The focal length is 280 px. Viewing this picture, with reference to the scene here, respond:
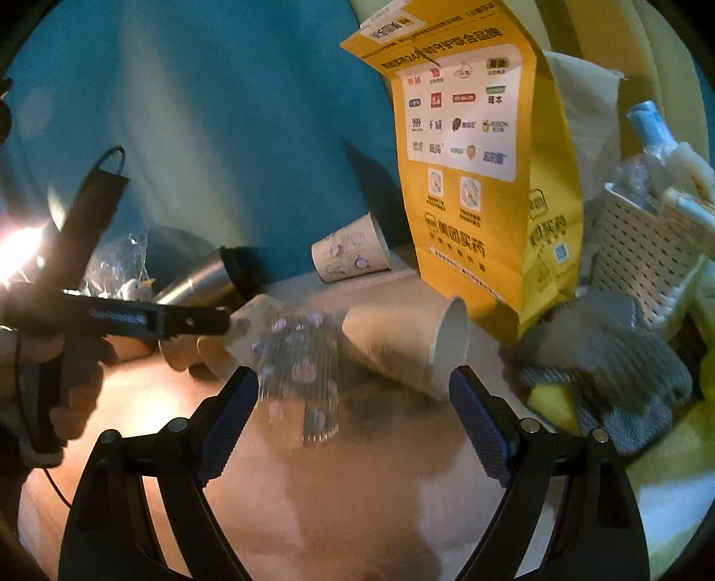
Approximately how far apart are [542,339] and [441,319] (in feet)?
0.247

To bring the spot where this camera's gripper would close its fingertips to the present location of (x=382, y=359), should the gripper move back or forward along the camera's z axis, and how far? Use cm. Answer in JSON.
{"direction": "forward", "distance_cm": 5.8}

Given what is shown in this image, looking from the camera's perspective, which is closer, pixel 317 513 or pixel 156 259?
pixel 317 513

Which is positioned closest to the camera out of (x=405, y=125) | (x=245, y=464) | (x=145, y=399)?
(x=245, y=464)

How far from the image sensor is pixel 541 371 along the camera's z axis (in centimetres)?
14.6

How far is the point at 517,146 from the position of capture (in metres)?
0.113

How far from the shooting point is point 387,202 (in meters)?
0.361

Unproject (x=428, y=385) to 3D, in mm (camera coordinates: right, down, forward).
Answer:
(46, 58, 163)

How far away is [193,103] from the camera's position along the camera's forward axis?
241mm

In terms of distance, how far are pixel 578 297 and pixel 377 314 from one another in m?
0.156

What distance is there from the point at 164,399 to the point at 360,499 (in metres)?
0.262

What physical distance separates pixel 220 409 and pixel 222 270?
0.271m

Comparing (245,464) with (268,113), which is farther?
(268,113)

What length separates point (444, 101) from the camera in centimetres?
15.0

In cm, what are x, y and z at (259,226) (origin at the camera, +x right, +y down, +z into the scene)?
(-13.2, -9.1, 35.7)

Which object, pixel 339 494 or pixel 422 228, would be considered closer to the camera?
pixel 339 494

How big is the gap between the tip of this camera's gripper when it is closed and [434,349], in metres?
0.055

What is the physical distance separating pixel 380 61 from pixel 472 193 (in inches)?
5.20

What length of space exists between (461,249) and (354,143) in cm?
20.9

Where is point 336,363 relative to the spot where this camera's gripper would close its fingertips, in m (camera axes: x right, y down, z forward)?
(-0.015, 0.017, 0.077)

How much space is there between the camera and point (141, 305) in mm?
120

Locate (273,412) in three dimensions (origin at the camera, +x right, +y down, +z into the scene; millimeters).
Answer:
(-73, 107, 222)

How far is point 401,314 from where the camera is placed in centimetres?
18.6

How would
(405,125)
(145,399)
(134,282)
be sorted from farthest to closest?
(134,282)
(145,399)
(405,125)

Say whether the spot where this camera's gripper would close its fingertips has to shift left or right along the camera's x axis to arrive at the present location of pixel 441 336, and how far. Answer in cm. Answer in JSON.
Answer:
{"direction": "right", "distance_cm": 5.3}

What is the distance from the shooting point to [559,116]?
3.95 inches

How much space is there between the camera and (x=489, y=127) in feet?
0.412
